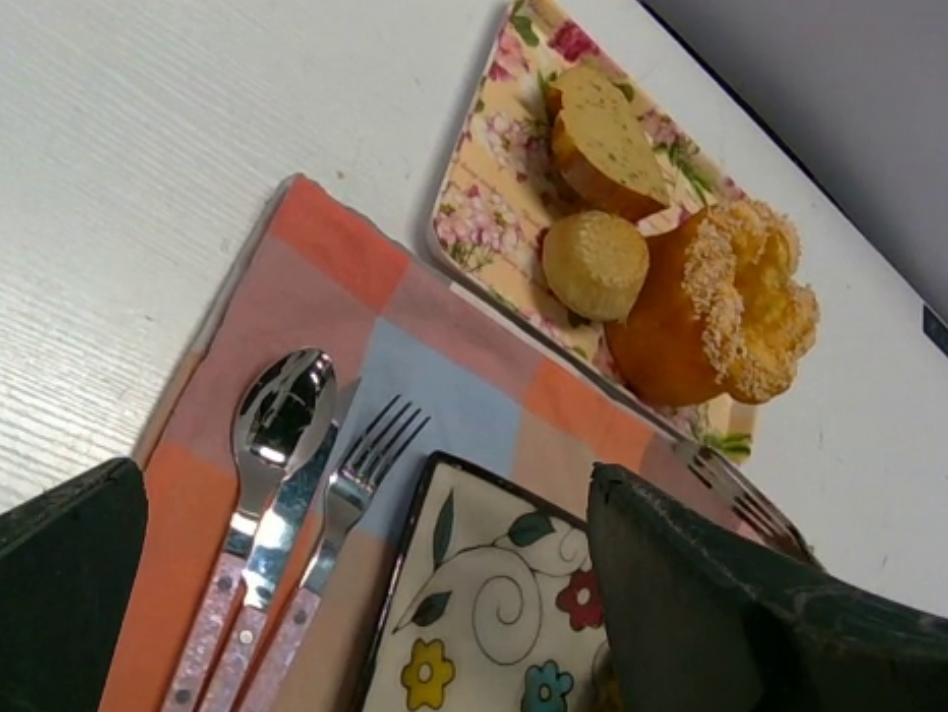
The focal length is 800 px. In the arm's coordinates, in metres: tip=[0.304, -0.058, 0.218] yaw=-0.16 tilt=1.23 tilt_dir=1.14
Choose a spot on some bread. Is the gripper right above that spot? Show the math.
Bread: at (603, 157)
Where the gripper would land: (70, 539)
Gap right in the image ≈ 0.258 m
Gap up in the image ≈ 0.224 m
Image right, in the arm's axes = (cos(yaw), sin(yaw)) = (cos(-0.16), sin(-0.16)) = (0.987, -0.159)
Image up, in the arm's axes = (-sin(yaw), cos(yaw)) = (0.159, 0.987)
Move = gap right * image right + gap up * image up = 0.258 * (0.987, -0.159) + 0.224 * (0.159, 0.987) = (0.290, 0.180) m
New position = tip + move = (0.304, -0.058) + (0.290, 0.180) = (0.594, 0.122) m
Length of the move = sqrt(0.290^2 + 0.180^2) = 0.341 m
Lined up (within 0.02 m)? 0.341 >= 0.02, so no
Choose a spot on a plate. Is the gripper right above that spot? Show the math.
Plate: at (499, 198)
Where the gripper would land: (70, 539)
Gap right in the image ≈ 0.219 m
Gap up in the image ≈ 0.207 m
Image right, in the arm's axes = (cos(yaw), sin(yaw)) = (cos(-0.16), sin(-0.16)) = (0.987, -0.159)
Image up, in the arm's axes = (-sin(yaw), cos(yaw)) = (0.159, 0.987)
Move = gap right * image right + gap up * image up = 0.219 * (0.987, -0.159) + 0.207 * (0.159, 0.987) = (0.249, 0.169) m
New position = tip + move = (0.304, -0.058) + (0.249, 0.169) = (0.553, 0.111) m
Length of the move = sqrt(0.249^2 + 0.169^2) = 0.301 m
Lined up (within 0.02 m)? 0.301 >= 0.02, so no
